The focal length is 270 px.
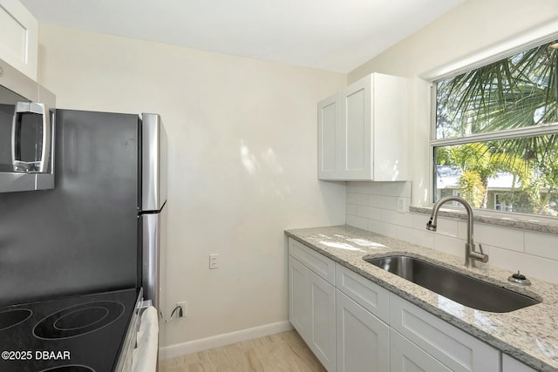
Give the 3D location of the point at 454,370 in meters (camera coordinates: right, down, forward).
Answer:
(0.61, 0.64, 0.93)

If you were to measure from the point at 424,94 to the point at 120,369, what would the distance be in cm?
223

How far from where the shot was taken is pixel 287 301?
243 centimetres

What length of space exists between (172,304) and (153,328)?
3.63 feet

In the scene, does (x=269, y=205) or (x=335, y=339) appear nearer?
(x=335, y=339)

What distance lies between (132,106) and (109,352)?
65.9 inches

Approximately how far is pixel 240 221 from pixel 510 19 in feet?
6.92

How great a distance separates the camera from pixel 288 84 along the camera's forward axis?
7.90 feet

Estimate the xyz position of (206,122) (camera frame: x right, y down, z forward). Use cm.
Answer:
(-58, -51, 215)

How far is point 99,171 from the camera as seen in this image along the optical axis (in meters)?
1.26

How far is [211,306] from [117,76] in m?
1.88

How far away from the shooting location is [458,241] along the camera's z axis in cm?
159

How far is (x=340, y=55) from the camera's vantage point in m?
2.25

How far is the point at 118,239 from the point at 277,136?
4.93 ft

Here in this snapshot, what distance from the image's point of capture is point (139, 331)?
105 centimetres

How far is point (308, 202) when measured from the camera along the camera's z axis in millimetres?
2496

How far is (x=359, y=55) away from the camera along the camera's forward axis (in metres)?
2.25

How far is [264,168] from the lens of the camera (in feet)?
7.65

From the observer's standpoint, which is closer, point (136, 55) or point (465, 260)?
point (465, 260)

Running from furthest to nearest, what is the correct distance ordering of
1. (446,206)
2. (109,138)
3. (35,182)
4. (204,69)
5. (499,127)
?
1. (204,69)
2. (446,206)
3. (499,127)
4. (109,138)
5. (35,182)

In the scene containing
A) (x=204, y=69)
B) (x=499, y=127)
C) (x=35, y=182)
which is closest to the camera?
(x=35, y=182)

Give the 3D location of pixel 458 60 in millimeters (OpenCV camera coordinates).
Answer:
(1096, -768, 1638)

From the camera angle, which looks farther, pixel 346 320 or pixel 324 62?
pixel 324 62
